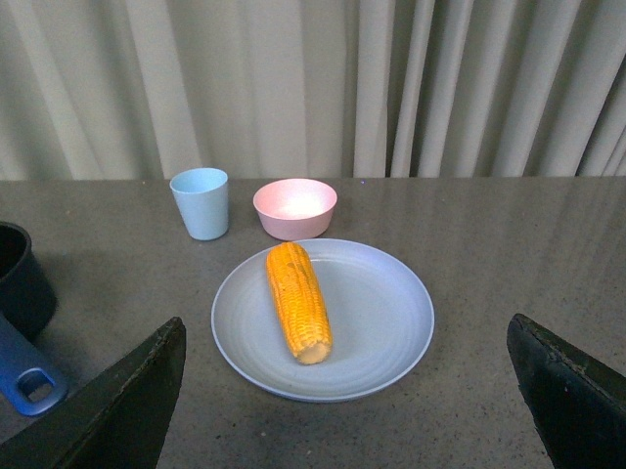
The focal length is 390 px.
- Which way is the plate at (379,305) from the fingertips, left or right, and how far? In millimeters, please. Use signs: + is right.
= +63
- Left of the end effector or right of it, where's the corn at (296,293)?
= left
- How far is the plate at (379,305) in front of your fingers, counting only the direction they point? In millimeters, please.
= 256
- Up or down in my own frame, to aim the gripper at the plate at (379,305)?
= down
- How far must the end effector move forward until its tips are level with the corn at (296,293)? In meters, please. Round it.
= 0.22
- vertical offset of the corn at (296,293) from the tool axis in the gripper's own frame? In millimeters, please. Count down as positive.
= +164
